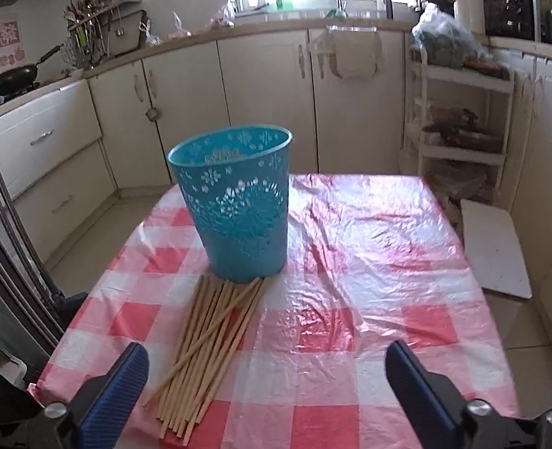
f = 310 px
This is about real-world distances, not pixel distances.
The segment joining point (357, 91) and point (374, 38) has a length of 10.3 inches.
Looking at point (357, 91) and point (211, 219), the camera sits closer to point (211, 219).
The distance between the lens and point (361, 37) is 34.9 inches.
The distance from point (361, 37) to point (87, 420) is 44.6 inches.
